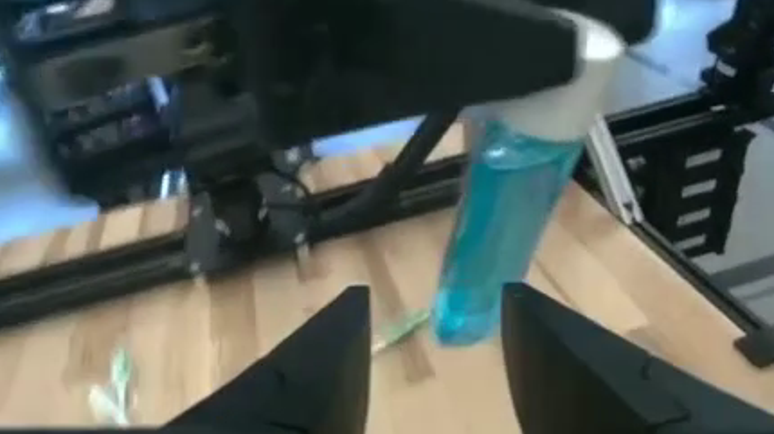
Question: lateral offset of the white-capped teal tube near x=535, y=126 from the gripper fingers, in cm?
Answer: right: 2

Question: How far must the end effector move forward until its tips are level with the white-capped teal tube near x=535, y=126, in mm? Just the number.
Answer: 23

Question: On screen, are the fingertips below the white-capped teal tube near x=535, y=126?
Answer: yes

